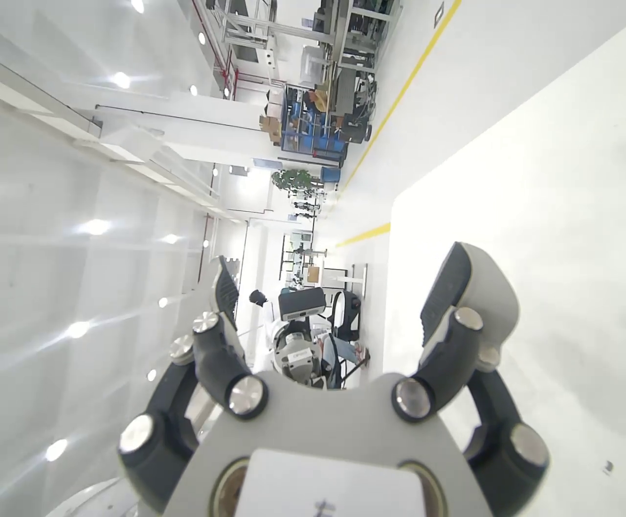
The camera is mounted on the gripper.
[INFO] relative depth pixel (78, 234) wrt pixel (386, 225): 1.25 metres.
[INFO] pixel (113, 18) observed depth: 3.79 metres.
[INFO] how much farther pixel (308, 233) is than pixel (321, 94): 3.09 metres.
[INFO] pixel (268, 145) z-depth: 5.21 metres.
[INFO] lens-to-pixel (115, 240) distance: 4.28 metres.
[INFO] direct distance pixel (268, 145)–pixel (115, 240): 3.69 metres.
